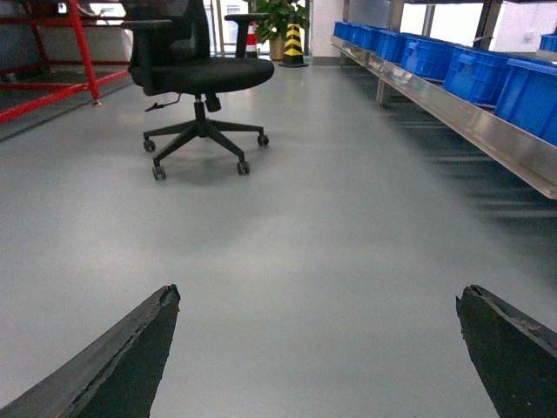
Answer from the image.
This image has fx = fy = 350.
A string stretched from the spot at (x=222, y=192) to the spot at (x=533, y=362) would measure 139 cm.
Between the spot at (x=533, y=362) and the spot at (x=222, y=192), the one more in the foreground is the spot at (x=533, y=362).
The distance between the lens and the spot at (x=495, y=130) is 100 cm.
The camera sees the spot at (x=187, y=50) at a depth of 166 cm.
